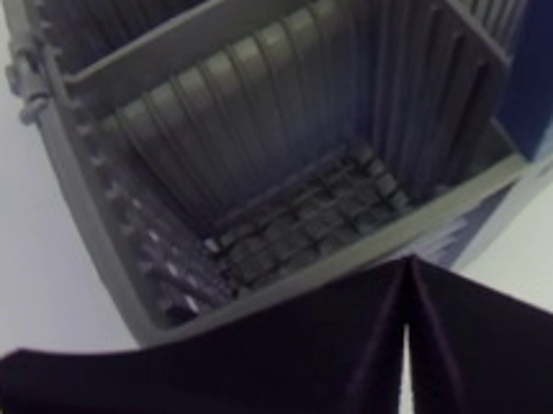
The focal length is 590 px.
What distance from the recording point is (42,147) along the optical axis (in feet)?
0.80

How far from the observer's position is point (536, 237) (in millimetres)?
197

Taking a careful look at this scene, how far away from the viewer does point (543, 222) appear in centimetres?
19.8

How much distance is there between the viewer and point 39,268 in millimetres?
224

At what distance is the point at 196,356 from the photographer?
56 mm

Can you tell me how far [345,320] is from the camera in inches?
2.81

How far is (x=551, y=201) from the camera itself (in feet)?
0.66

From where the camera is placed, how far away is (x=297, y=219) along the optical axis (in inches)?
7.69
